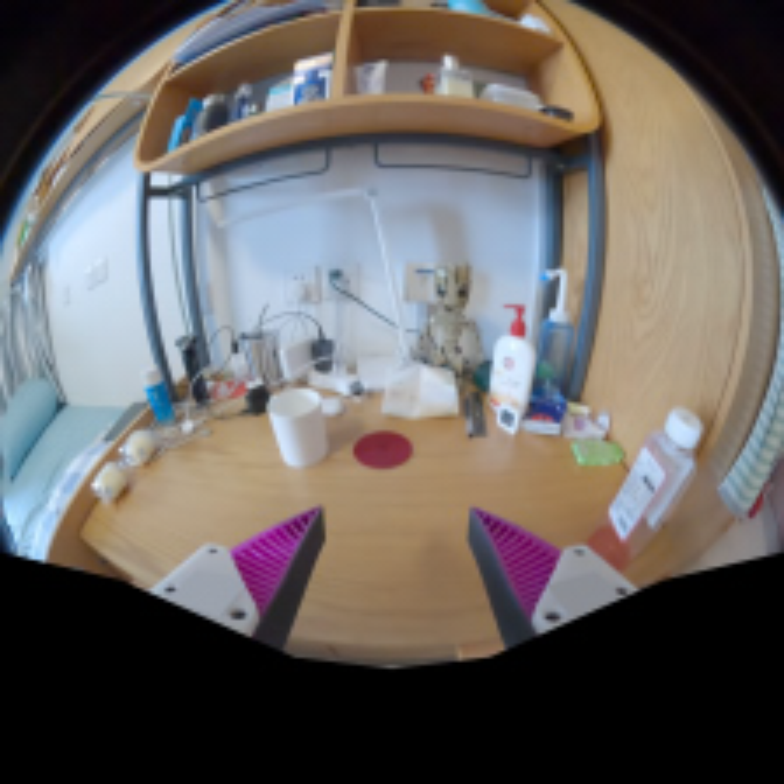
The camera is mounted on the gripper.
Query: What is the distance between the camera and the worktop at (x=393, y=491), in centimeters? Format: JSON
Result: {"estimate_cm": 37.5}
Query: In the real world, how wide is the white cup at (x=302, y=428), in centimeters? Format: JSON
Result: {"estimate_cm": 6.6}
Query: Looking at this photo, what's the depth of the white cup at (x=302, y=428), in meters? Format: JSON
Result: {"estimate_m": 0.383}
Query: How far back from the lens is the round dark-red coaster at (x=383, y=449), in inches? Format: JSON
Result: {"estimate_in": 17.6}
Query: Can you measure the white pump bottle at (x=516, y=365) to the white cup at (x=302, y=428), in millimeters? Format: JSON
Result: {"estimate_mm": 334}
